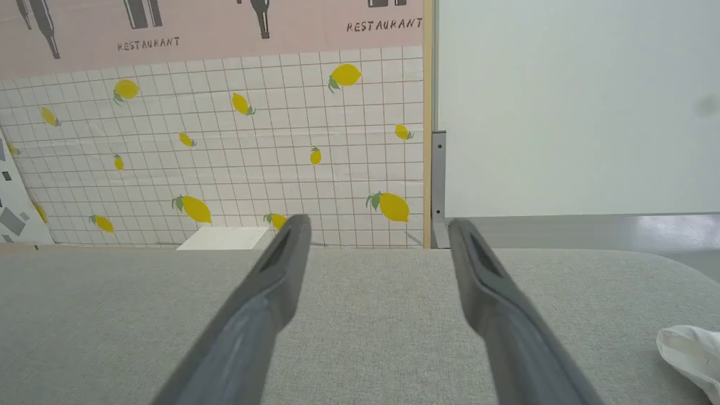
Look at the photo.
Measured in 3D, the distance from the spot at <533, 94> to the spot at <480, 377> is 907 millimeters.
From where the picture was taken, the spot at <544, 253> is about 451 millimeters away.
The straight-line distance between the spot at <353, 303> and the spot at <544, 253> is 263 millimeters.
